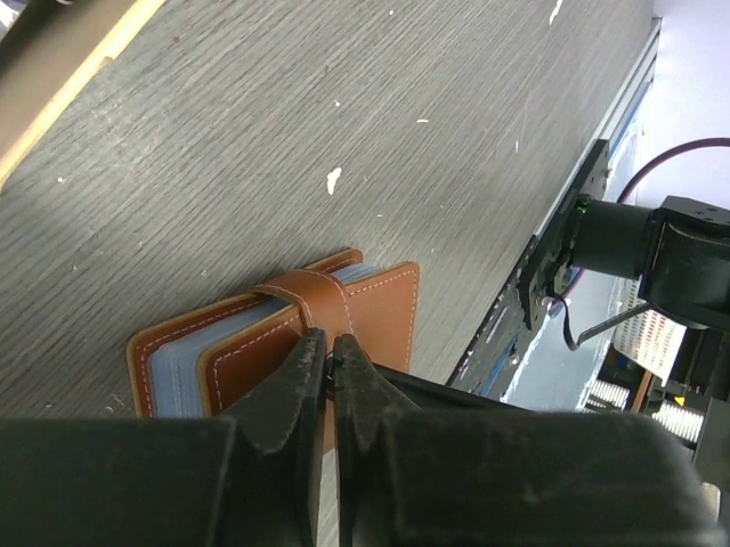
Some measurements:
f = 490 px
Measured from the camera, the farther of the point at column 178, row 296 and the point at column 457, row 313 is the point at column 457, row 313.
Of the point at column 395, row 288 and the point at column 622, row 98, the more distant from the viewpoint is the point at column 622, row 98.
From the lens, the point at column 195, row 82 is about 12.8cm away.
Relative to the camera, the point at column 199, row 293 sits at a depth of 14.6cm.
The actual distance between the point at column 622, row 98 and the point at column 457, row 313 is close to 35.5cm.
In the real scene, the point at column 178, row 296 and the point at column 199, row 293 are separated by 0.7cm, point to point.
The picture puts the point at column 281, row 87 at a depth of 15.2cm.
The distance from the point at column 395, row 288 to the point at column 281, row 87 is 8.0cm.
